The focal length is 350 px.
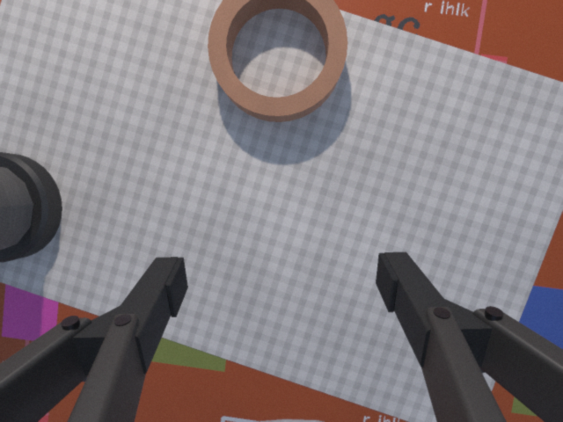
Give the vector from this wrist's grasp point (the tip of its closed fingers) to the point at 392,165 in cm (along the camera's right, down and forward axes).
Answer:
(9.0, -6.1, 14.3)

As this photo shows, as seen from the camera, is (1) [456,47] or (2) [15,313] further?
(2) [15,313]

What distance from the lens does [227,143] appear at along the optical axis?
0.287 metres

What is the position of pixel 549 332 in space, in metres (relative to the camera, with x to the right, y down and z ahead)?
(0.221, 0.101, 0.287)

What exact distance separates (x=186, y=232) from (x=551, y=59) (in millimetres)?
324

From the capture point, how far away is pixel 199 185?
290mm

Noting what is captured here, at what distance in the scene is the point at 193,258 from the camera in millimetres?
294

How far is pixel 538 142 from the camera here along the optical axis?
0.278m

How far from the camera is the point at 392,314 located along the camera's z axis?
291mm

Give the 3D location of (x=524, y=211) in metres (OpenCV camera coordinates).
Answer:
(0.197, 0.000, 0.282)

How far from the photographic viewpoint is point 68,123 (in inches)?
11.44

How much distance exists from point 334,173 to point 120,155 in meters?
0.179

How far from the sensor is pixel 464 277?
0.287 meters

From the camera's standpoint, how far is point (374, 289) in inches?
11.42

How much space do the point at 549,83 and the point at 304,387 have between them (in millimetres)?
317

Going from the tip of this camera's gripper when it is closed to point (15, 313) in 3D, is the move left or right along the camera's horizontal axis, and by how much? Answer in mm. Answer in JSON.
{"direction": "left", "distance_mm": 231}

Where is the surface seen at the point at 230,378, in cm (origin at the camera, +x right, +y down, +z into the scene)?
(-4.4, 14.4, 29.9)

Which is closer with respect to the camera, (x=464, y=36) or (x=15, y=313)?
(x=464, y=36)

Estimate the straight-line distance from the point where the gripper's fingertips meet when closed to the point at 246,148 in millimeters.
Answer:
167

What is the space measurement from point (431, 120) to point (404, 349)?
191 millimetres

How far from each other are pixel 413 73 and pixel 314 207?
13.2 centimetres

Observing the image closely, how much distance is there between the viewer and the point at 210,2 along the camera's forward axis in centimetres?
28.0

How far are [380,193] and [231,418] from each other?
9.07 inches
